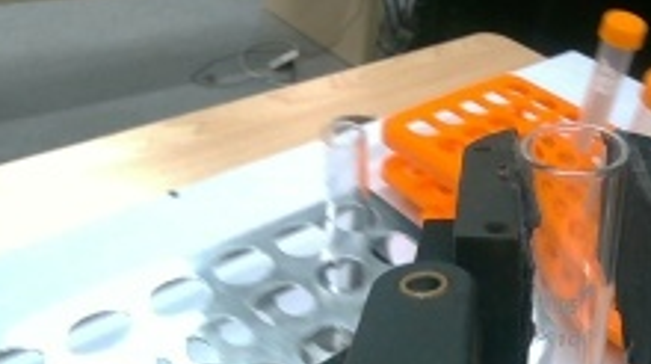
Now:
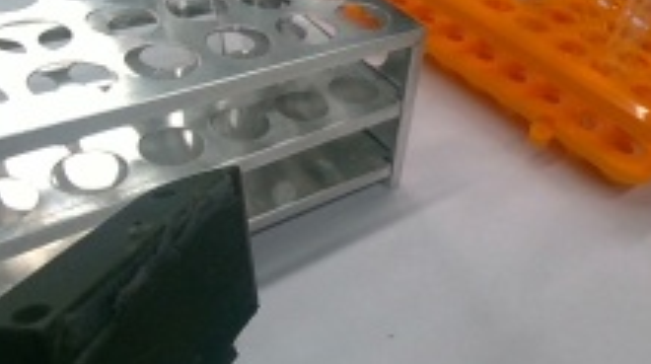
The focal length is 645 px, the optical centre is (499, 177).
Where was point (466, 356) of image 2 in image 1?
out of view
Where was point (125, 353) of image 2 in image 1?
on the gripper
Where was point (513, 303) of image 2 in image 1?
out of view
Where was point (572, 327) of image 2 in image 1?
out of view
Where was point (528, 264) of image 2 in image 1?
out of view
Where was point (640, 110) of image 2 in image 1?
out of view
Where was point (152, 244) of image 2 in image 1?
on the gripper
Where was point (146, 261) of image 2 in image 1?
on the gripper
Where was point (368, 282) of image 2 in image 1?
out of view
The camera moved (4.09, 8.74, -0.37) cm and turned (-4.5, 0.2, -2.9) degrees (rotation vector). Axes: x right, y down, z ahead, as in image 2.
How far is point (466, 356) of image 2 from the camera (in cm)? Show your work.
Same point in image 1: out of view, so can't triangulate
Estimated depth ≈ 21.5 cm
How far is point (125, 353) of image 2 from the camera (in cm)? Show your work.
Same point in image 1: it moves with the camera, so can't triangulate
Estimated depth ≈ 6.2 cm
